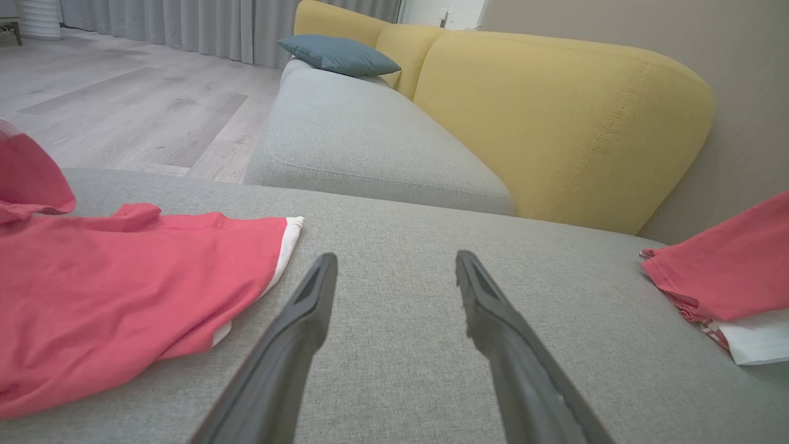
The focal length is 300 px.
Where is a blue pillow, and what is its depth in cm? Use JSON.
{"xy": [335, 54], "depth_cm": 141.7}
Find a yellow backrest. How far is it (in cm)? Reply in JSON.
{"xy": [579, 115], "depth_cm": 58.9}
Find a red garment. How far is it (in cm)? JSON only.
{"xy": [719, 273], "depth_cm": 32.6}
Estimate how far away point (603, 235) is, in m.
0.504
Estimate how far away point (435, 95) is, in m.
1.258
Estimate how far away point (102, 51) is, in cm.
210.3
